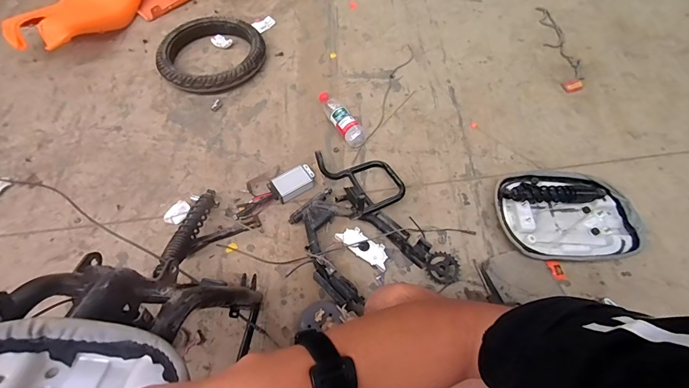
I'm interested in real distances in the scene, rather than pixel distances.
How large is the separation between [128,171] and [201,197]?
10.83 inches

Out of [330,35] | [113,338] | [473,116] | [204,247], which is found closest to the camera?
[113,338]

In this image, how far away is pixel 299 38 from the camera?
1340 millimetres

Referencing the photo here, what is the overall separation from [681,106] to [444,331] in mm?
1367

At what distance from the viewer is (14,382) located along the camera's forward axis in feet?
1.073

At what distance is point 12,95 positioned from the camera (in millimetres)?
1190

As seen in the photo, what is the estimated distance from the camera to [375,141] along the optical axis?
1129mm

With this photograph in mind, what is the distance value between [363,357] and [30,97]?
145.4 centimetres

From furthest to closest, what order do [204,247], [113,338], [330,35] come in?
[330,35] → [204,247] → [113,338]

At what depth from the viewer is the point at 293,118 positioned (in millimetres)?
1159

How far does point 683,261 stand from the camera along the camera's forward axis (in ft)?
2.984

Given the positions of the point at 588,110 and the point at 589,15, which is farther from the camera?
the point at 589,15

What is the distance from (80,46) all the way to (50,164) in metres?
0.520

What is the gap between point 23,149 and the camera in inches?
42.14

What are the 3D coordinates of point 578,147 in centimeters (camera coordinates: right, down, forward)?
(72.9, -14.3, 110.5)

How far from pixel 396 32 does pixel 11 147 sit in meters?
1.341

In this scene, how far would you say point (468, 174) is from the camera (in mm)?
1066

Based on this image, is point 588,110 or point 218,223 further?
point 588,110

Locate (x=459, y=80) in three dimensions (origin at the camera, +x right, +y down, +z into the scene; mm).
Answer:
(411, -404, 1267)

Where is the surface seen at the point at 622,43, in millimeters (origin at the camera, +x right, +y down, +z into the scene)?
(1025, -554, 1309)

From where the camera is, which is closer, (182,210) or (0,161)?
(182,210)

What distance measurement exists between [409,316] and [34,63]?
1.595 meters

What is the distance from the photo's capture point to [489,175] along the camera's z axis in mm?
1061
